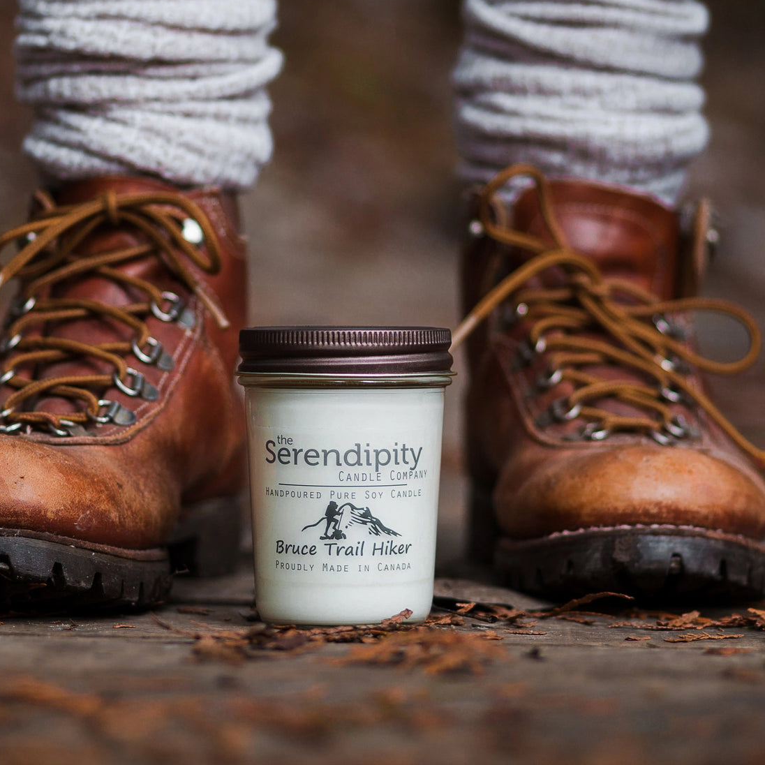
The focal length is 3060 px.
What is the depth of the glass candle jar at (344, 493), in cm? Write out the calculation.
Edges: (344, 327), (344, 624)
True size ≈ 9.6 cm
Apparent size = 624 - 327 = 297 px
Depth = focal length * true size / apparent size = 3060 * 9.6 / 297 = 98.9 cm
